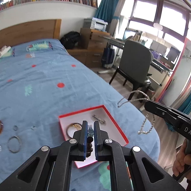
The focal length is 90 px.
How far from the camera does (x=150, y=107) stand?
0.135m

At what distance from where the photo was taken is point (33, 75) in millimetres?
523

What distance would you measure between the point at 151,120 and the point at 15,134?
56.73 inches

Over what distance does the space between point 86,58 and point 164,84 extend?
1.532 m

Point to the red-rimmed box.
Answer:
[119,129]

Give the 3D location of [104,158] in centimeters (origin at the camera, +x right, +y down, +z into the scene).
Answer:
(0.9, 5.4, 6.5)

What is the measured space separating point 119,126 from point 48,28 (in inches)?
69.49

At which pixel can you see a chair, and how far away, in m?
[135,64], 0.937 m

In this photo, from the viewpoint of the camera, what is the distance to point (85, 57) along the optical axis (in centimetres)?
166.3

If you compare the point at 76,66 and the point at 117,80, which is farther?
the point at 117,80

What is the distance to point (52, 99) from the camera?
40.9cm

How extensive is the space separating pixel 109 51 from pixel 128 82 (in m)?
0.741

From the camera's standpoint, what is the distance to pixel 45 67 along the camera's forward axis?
0.626m

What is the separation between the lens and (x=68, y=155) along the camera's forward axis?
0.058m

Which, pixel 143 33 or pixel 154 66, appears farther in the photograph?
pixel 143 33

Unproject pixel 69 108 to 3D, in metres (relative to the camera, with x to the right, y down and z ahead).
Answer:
(-0.115, 0.060, 0.395)

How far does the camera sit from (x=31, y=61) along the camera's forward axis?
670 millimetres

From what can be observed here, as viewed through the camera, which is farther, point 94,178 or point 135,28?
point 135,28

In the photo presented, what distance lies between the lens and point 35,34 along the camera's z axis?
3.359 ft
